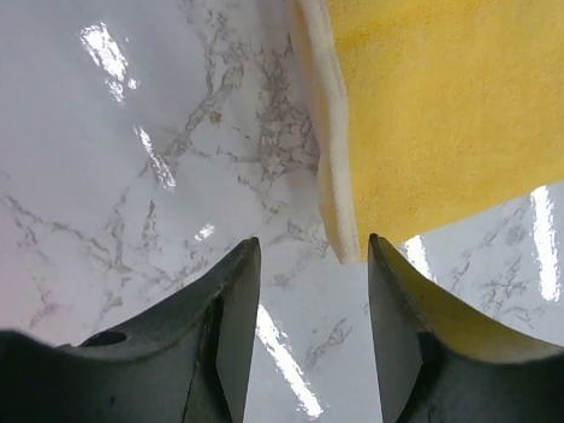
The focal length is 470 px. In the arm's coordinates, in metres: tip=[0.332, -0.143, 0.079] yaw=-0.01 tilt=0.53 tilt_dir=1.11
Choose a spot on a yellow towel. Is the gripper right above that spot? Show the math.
Yellow towel: pixel (498, 51)
Where the gripper would land: (276, 172)
Gap right in the picture ≈ 0.088 m
Gap up in the picture ≈ 0.052 m
Picture right, in the arm's axes = (cos(yaw), sin(yaw)) = (cos(-0.01), sin(-0.01)) = (1.000, -0.010)
Picture up, in the arm's axes = (-sin(yaw), cos(yaw)) = (0.010, 1.000)
Move = gap right × picture right + gap up × picture up = 0.088 × (1.000, -0.010) + 0.052 × (0.010, 1.000) = (0.089, 0.051) m
Target = tip + move = (0.332, -0.143) + (0.089, 0.051) = (0.421, -0.092) m
Distance to move = √(0.089² + 0.051²) = 0.103 m
Lined up (within 0.02 m)? 0.103 ≥ 0.02, so no
